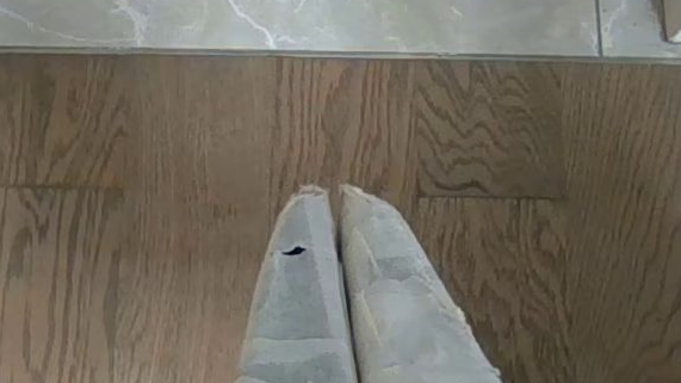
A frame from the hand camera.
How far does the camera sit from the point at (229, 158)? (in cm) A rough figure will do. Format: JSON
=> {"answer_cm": 69}
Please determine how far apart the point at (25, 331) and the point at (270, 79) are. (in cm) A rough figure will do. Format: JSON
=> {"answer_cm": 31}
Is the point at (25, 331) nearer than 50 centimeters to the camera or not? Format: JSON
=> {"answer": false}
